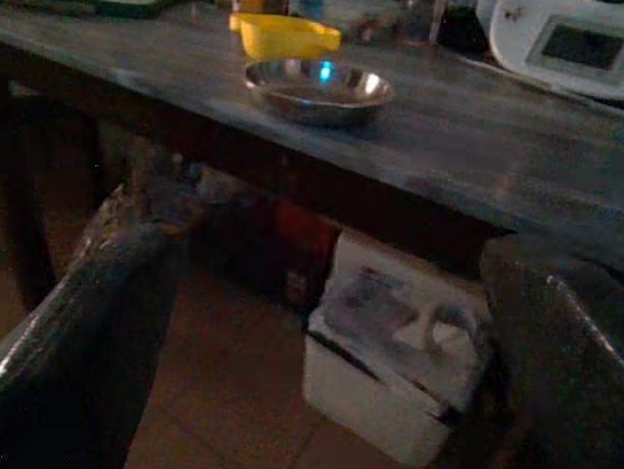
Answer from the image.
What's the range from the camera to the spot at pixel [273, 446], in centimeters?
=> 91.8 cm.
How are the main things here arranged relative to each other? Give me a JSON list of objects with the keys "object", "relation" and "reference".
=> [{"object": "metal dish", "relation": "on", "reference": "countertop"}, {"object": "yellow container", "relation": "next to", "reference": "metal dish"}, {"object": "white bin-like container", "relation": "under", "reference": "countertop"}]
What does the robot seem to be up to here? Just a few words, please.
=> Possibly approaching dishes on a counter
How far from the spot at pixel [592, 46] is the spot at [399, 369], in centimeters?
=> 55.3 cm.
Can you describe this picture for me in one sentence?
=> A dim, blurry view shows a worn countertop with a shiny metal dish and a yellow container on it, a white bin-like container on the tiled floor below, and dark gripper fingers at the lower edges.
